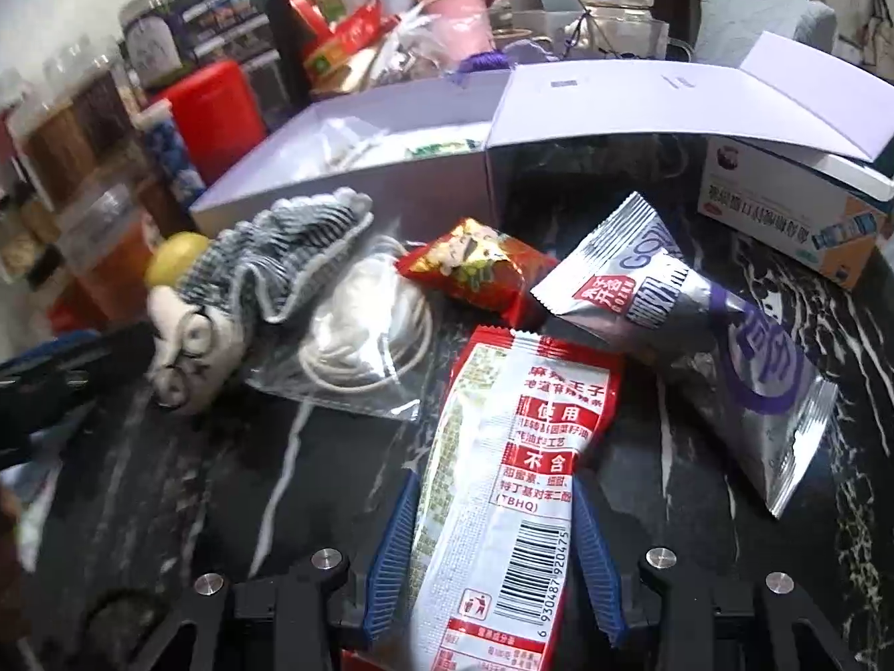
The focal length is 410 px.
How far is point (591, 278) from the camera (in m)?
0.134
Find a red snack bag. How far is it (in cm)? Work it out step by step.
Position in the image: (478, 264)
Opposite edges: (464, 300), (497, 231)
Size in the image = √((497 - 464)² + (300 - 231)²) = 76 px
Physical size ≈ 3.5 cm
Depth = focal length × physical size / size in the image = 410 × 3.5 / 76 = 18.9 cm
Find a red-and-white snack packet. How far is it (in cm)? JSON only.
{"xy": [467, 654], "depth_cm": 8.5}
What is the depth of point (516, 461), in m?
0.120
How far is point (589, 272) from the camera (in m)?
0.135
